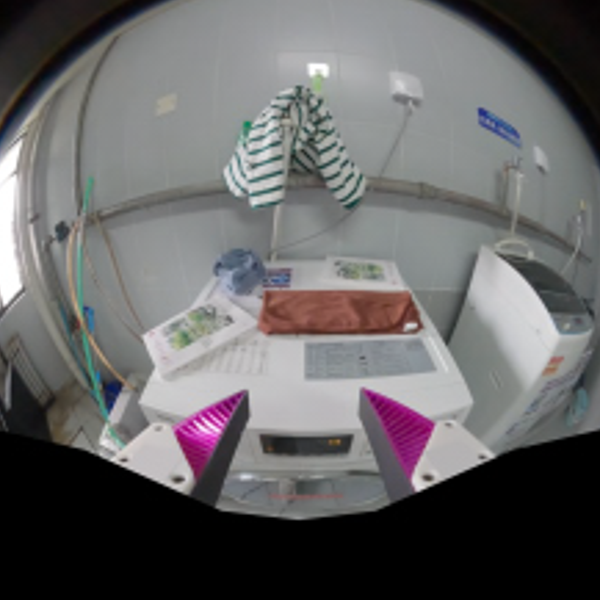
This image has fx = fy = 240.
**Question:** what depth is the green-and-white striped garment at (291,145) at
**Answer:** 19.7 in

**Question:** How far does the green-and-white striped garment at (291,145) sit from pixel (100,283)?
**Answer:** 43.7 in

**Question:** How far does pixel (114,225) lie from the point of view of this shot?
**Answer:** 30.1 in

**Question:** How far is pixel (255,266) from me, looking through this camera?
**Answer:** 28.8 in

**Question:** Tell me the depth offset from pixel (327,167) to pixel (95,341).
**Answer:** 23.1 in

